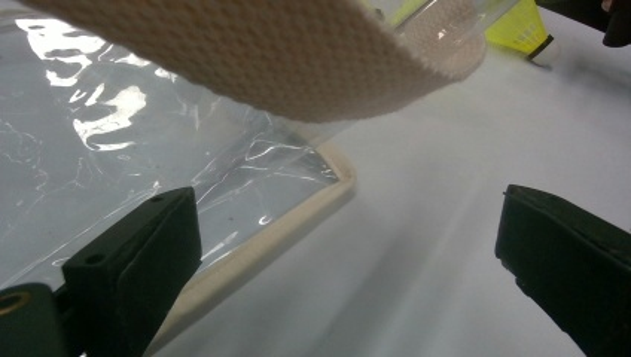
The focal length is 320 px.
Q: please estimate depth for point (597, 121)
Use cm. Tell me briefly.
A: The camera is separated from point (597, 121) by 29.5 centimetres.
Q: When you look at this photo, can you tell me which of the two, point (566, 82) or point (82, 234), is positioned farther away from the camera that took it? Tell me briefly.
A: Of the pair point (566, 82) and point (82, 234), the one farther out is point (566, 82).
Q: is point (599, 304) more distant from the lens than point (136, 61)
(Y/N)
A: N
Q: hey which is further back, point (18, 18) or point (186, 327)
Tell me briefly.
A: Of the pair point (18, 18) and point (186, 327), the one farther out is point (18, 18).
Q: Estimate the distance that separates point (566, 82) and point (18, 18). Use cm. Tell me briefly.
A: The estimated distance from point (18, 18) to point (566, 82) is 47.9 centimetres.
